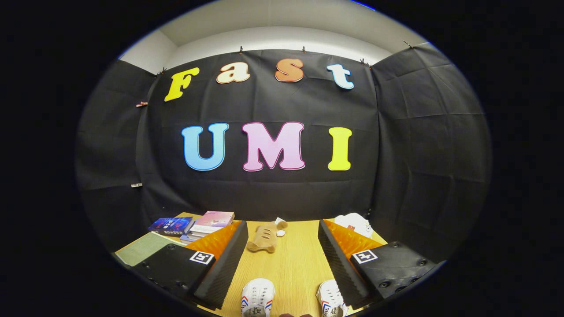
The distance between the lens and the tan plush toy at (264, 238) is 49.6 cm.
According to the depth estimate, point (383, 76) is 68.0 cm from the camera.
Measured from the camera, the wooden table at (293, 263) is 39.1 cm away.
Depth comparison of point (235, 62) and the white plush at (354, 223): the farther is point (235, 62).
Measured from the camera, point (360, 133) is 83.1 cm away.
